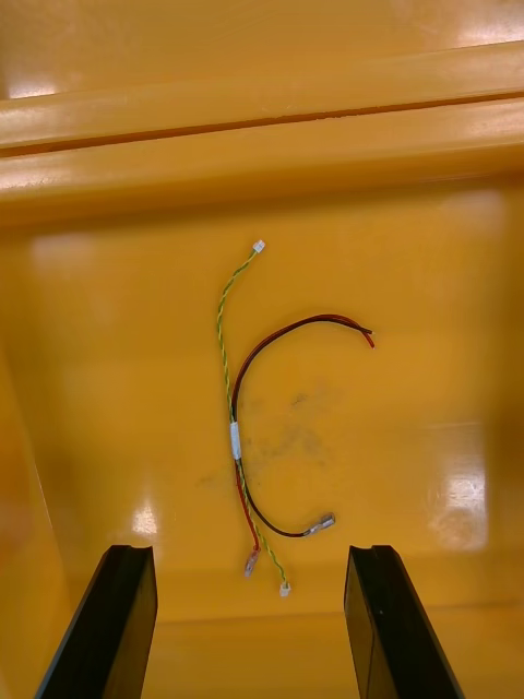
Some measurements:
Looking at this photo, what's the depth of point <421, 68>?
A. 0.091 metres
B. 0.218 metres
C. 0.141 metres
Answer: C
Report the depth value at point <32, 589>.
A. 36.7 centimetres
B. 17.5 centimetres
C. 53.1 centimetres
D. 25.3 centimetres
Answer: D
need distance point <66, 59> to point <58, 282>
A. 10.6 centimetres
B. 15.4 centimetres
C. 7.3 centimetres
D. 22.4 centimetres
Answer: A
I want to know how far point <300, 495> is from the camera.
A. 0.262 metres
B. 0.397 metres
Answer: A
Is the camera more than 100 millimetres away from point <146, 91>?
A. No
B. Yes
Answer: B
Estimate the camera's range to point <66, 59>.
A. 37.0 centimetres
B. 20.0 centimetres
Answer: B
